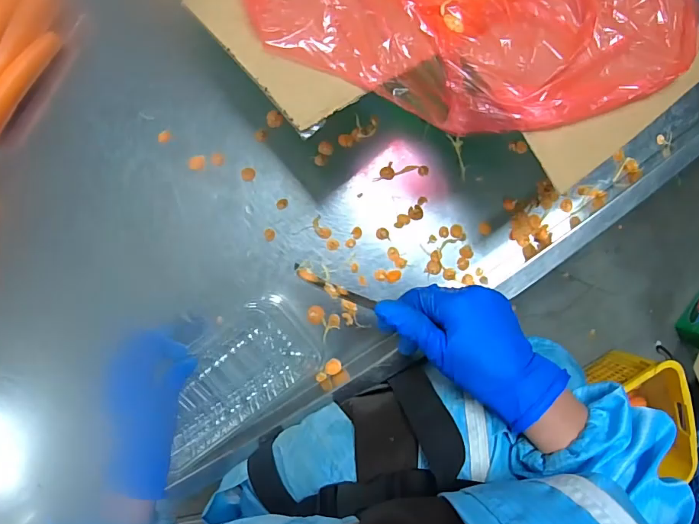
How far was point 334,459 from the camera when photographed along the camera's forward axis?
1.143 ft

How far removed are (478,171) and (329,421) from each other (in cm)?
28.7

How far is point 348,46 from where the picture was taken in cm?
27.1

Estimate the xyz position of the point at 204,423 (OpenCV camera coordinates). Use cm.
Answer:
(-15.6, 17.3, 47.0)

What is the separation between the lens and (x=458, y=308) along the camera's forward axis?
0.341 meters

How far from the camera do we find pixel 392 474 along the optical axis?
32.4 cm

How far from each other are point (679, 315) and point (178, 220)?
4.744ft

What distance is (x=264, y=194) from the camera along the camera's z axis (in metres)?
0.472

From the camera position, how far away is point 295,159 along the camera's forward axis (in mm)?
469

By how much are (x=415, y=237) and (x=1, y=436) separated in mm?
602

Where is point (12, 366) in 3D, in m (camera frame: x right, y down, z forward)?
(-0.429, 0.121, 0.478)

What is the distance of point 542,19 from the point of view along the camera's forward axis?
0.880ft

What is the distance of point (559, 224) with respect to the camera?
1.551 ft

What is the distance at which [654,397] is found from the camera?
109.2 cm

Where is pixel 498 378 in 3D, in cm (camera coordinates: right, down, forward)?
(11.0, 8.2, 32.4)

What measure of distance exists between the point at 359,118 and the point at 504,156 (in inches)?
6.03

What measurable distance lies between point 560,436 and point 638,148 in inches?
14.13
